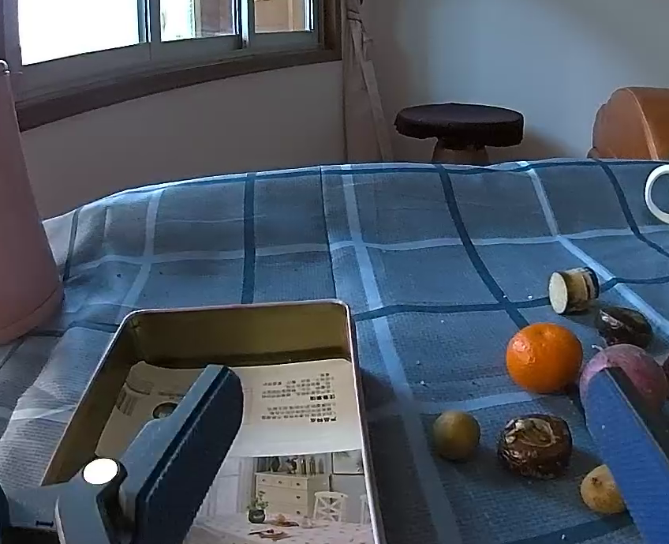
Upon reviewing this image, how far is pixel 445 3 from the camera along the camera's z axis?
2.297 meters

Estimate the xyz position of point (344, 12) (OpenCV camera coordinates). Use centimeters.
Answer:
(1.4, -134.5, 228.1)

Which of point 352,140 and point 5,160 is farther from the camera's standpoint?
point 352,140

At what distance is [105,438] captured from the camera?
0.245 metres

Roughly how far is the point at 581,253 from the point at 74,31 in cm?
139.2

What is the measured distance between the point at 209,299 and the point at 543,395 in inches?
10.76

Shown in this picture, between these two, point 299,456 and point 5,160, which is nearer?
point 299,456

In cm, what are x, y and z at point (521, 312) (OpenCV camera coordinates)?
(14.4, 3.3, 35.7)

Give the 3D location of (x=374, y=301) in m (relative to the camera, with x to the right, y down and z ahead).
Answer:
(0.031, 0.023, 0.377)

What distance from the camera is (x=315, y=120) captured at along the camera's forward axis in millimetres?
2288

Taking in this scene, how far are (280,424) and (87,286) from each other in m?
0.271

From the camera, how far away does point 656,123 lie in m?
1.165

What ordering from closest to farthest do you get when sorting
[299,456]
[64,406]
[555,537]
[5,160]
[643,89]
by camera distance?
[555,537], [299,456], [64,406], [5,160], [643,89]

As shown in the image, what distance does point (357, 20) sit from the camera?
229.5 cm

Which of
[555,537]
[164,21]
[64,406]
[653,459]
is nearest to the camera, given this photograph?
[653,459]

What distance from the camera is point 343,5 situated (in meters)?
2.253

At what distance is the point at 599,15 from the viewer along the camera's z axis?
1.958 meters

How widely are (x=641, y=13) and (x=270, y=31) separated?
1.876 m

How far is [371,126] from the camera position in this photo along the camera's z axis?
2.511 meters

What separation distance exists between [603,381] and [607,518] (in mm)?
143

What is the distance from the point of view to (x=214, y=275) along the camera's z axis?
43.4 cm

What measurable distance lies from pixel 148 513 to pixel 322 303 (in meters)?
0.228

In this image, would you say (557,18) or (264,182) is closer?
(264,182)
